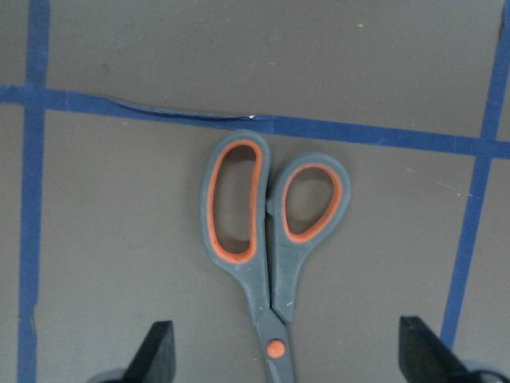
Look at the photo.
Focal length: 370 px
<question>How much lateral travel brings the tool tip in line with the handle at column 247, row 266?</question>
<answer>Left: 1.7 cm</answer>
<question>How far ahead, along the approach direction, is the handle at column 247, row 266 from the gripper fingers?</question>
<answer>Approximately 3.7 cm</answer>
